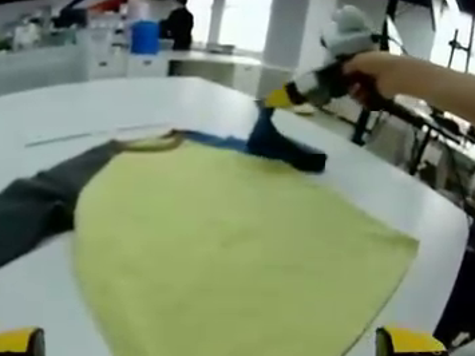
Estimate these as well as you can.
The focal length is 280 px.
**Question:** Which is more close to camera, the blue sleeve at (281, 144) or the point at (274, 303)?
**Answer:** the point at (274, 303)

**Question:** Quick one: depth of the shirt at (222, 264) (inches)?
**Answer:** The depth is 9.9 in.

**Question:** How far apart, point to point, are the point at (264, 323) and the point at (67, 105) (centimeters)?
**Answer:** I get 70.5 cm.

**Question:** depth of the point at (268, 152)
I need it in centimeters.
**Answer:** Close to 48.5 cm.

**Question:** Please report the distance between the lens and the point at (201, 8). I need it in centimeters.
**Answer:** 548.7 cm from the camera.

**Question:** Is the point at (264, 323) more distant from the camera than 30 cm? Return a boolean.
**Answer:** false

